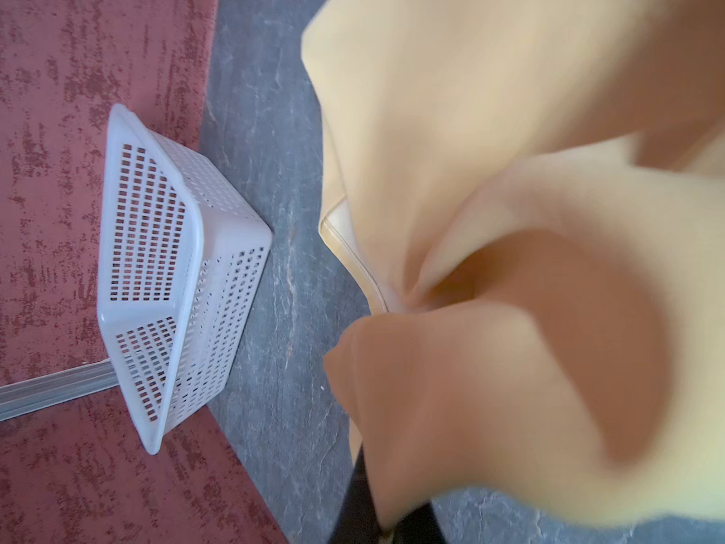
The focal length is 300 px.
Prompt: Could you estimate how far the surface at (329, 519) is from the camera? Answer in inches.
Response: ~14.4 inches

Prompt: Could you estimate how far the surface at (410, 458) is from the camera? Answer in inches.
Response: ~2.9 inches

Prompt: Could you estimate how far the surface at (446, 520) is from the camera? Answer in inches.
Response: ~10.3 inches

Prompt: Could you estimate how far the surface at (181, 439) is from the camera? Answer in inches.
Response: ~21.7 inches

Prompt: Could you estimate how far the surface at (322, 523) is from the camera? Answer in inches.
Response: ~14.7 inches

